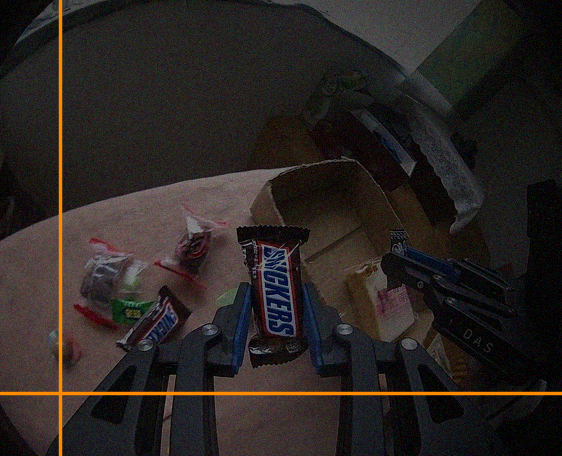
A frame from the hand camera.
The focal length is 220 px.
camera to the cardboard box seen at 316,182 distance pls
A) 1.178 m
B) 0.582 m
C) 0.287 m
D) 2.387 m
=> C
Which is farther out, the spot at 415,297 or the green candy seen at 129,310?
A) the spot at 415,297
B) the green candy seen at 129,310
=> A
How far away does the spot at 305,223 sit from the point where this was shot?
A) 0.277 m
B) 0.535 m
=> A
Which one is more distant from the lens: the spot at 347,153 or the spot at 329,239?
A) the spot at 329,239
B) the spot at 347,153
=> B
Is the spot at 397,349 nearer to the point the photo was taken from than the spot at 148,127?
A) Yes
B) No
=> A
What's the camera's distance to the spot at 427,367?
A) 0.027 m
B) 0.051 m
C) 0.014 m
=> B
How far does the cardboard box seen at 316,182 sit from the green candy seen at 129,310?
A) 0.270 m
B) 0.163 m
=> A
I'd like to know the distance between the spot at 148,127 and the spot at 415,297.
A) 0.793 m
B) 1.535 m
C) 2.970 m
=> A
